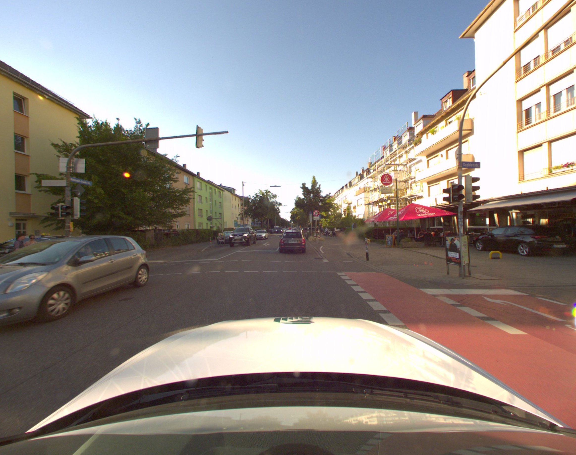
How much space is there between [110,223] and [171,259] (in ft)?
24.6

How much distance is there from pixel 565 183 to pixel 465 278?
9.24 m

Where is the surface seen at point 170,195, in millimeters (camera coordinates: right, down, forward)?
(-9556, -2621, 19789)

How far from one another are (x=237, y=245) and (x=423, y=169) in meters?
21.4

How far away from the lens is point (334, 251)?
15.8 meters

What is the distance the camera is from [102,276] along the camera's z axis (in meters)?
5.43

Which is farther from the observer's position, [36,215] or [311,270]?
[36,215]

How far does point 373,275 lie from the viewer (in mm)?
7855

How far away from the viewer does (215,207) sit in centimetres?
5769

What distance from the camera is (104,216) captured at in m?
16.3

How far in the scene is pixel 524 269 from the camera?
8.15 meters

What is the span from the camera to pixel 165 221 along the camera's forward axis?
69.2 ft

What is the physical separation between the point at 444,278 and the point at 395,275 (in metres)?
1.37

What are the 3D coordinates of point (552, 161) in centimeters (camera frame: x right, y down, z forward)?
(1303, -323, 1171)

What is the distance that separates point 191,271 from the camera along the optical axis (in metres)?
9.14

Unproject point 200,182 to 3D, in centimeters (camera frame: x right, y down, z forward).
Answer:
(-1796, -907, 4963)

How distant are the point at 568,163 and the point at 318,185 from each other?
19.5m

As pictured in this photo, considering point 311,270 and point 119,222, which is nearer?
point 311,270

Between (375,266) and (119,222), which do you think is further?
(119,222)

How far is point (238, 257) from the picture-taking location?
42.9 ft

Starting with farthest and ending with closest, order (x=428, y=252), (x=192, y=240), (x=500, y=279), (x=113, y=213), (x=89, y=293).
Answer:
1. (x=192, y=240)
2. (x=113, y=213)
3. (x=428, y=252)
4. (x=500, y=279)
5. (x=89, y=293)

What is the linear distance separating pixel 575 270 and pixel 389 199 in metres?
23.1

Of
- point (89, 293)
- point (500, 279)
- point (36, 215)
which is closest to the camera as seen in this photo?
point (89, 293)
